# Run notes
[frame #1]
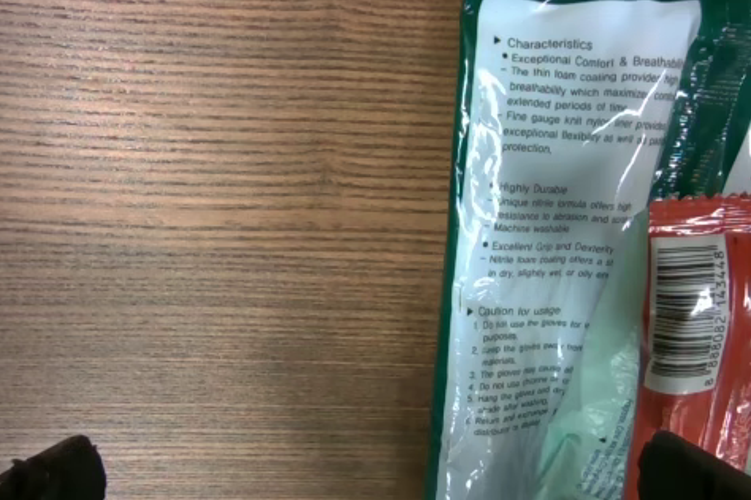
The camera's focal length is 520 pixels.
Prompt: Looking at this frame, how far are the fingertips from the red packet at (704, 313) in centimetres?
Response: 7.2

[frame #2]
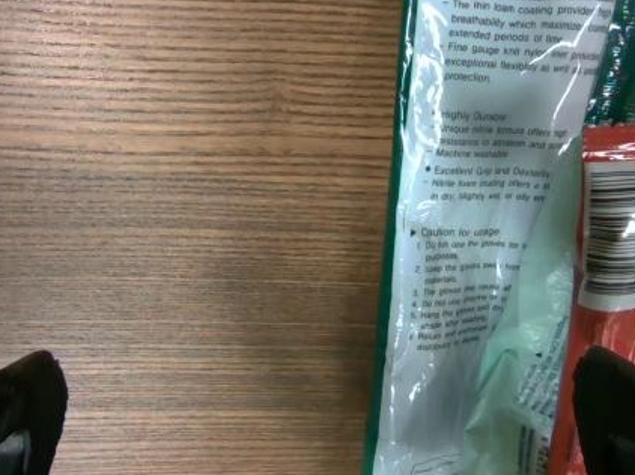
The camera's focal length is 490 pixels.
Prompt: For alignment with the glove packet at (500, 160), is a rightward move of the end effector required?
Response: Yes

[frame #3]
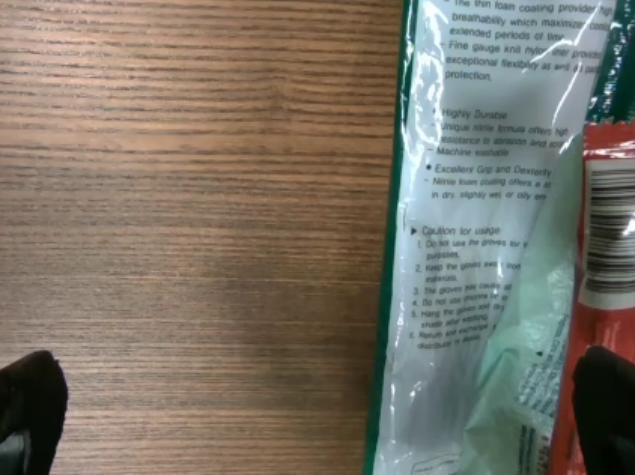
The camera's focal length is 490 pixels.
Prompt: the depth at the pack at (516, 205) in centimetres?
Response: 13.9

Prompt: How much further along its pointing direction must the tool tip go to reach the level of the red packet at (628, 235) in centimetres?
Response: 1.6

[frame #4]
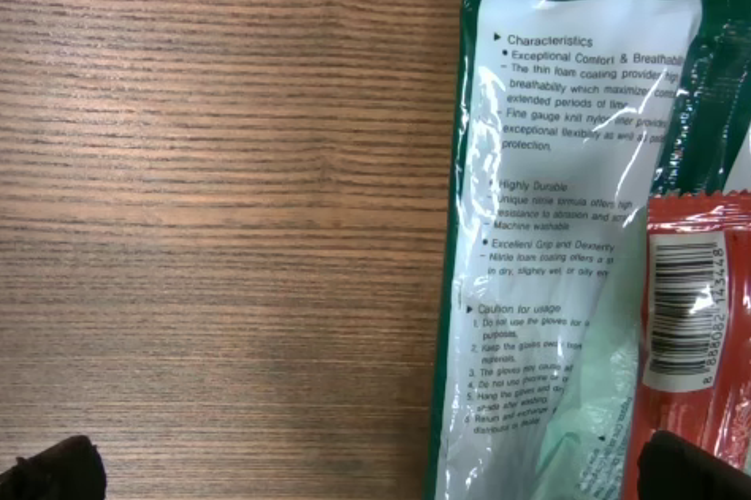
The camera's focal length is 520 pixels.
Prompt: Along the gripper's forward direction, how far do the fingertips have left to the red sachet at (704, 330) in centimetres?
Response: 1.4

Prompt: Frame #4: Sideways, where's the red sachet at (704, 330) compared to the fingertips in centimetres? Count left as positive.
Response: -6.5

